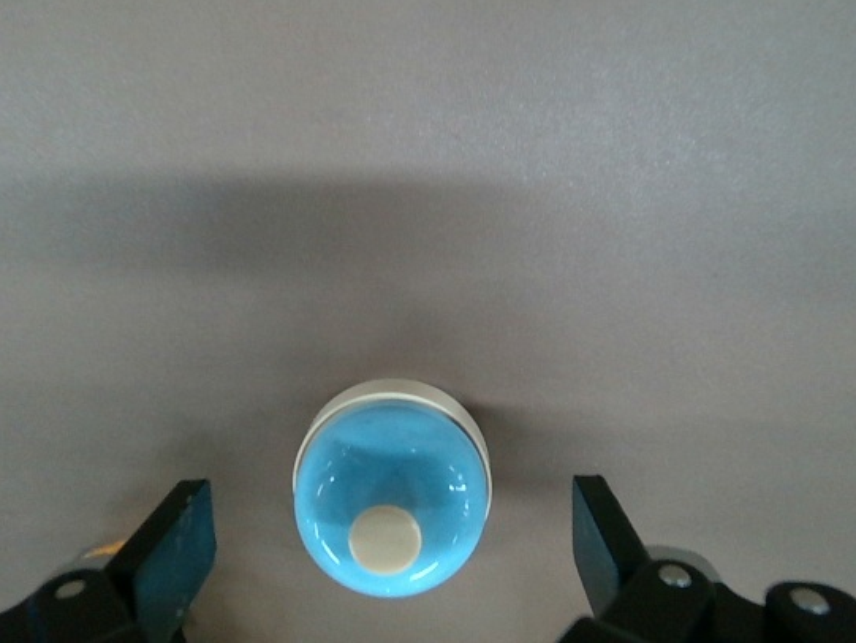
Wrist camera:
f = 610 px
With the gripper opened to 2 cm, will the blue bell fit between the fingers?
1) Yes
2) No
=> 2)
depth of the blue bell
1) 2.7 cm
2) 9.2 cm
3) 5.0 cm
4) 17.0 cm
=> 4)
